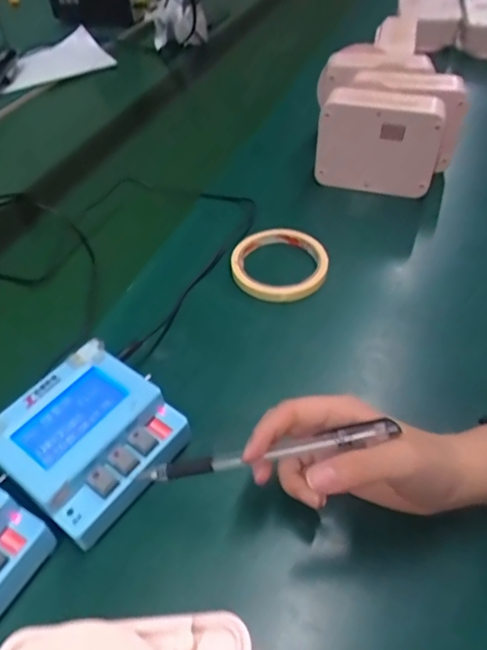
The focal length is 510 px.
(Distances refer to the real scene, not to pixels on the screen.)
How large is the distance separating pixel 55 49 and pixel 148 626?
100.1cm

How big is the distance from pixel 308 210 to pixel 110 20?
729 millimetres

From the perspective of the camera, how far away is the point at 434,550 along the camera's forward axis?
355 mm

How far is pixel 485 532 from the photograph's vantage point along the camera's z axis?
339mm

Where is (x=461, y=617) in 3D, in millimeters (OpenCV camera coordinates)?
(149, 199, 351)

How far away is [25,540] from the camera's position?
30.6 cm

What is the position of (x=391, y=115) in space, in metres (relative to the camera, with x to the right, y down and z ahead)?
(0.151, -0.214, 0.518)

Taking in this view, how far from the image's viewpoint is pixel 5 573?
11.57 inches

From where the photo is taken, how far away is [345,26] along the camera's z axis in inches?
24.47

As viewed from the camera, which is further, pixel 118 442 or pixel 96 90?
pixel 96 90

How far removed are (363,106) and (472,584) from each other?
1.437ft

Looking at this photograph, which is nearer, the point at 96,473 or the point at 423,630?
the point at 96,473

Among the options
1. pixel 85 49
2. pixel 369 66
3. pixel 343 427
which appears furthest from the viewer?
pixel 85 49

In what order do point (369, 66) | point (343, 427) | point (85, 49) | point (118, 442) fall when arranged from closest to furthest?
point (343, 427), point (118, 442), point (369, 66), point (85, 49)

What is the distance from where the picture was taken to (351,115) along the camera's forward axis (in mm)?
539

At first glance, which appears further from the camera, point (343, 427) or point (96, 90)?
point (96, 90)

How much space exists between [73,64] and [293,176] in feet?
1.86

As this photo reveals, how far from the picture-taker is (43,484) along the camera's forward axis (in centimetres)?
31.0

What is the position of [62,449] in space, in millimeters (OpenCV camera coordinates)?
(-117, 80, 330)

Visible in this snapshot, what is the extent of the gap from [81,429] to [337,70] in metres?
0.50

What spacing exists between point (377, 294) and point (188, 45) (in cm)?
59.4

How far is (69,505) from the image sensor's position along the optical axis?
31.8cm

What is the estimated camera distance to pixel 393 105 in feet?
1.71
